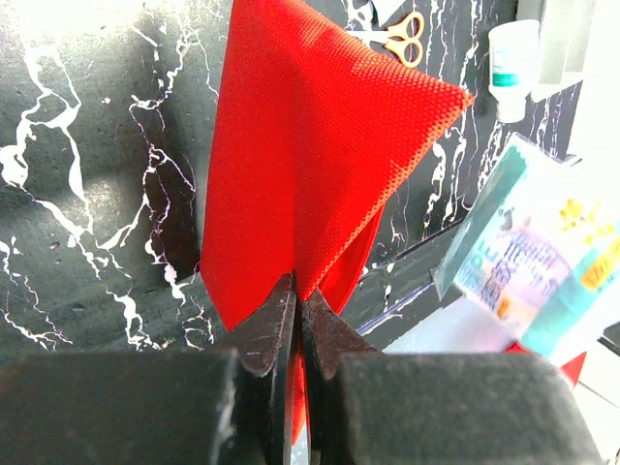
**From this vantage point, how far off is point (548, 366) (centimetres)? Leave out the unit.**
3.4

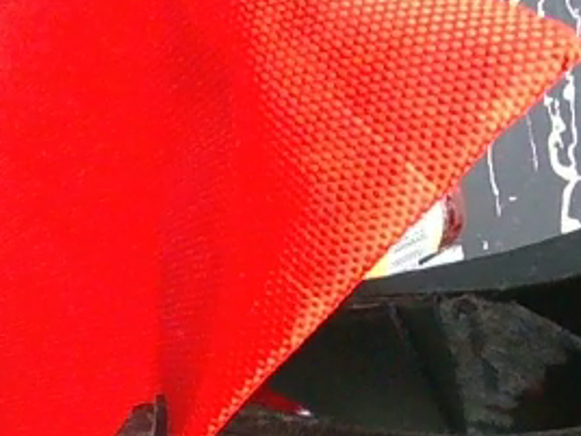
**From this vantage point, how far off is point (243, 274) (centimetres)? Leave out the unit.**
10.8

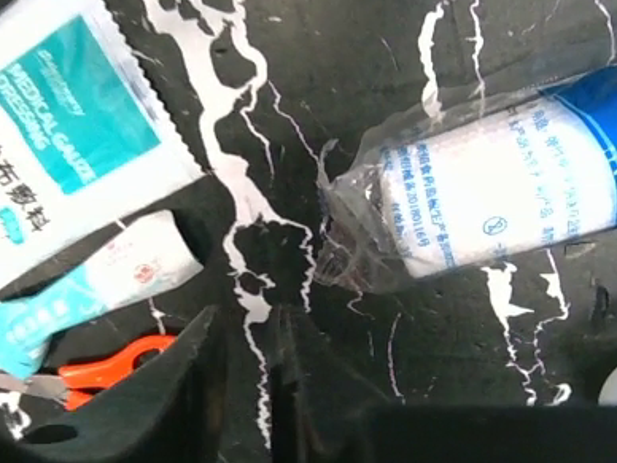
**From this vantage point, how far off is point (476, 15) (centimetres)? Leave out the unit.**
14.1

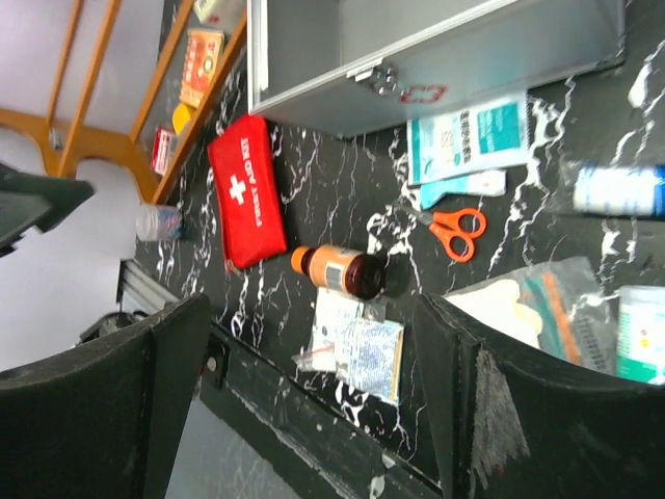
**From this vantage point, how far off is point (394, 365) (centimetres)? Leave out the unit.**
37.6

